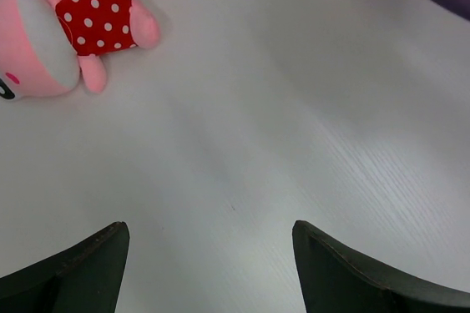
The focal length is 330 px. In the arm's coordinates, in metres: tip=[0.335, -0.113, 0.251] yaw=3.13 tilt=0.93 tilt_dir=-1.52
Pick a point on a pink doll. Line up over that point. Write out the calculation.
Pink doll: at (42, 39)
Going straight down, the gripper lands at: (228, 217)
Error right in the picture ≈ -0.178 m
Error up in the picture ≈ 0.176 m
Picture right, in the arm's axes = (cos(yaw), sin(yaw)) = (cos(3.13), sin(3.13)) = (-1.000, 0.012)
Picture up, in the arm's axes = (-sin(yaw), cos(yaw)) = (-0.012, -1.000)
Move = error right · picture right + error up · picture up = -0.178 · (-1.000, 0.012) + 0.176 · (-0.012, -1.000) = (0.176, -0.178) m
Target = tip + move = (0.335, -0.113) + (0.176, -0.178) = (0.511, -0.291) m
Distance to move = √(0.176² + (-0.178)²) = 0.250 m
Lined up to begin with (within 0.02 m)? 0.250 ≥ 0.02, so no
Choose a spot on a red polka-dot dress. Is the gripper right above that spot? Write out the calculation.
Red polka-dot dress: at (94, 16)
Going straight down, the gripper lands at: (228, 217)
Error right in the picture ≈ -0.132 m
Error up in the picture ≈ 0.206 m
Picture right, in the arm's axes = (cos(yaw), sin(yaw)) = (cos(3.13), sin(3.13)) = (-1.000, 0.012)
Picture up, in the arm's axes = (-sin(yaw), cos(yaw)) = (-0.012, -1.000)
Move = error right · picture right + error up · picture up = -0.132 · (-1.000, 0.012) + 0.206 · (-0.012, -1.000) = (0.130, -0.208) m
Target = tip + move = (0.335, -0.113) + (0.130, -0.208) = (0.465, -0.321) m
Distance to move = √(0.130² + (-0.208)²) = 0.245 m
Lined up (within 0.02 m)? 0.245 ≥ 0.02, so no
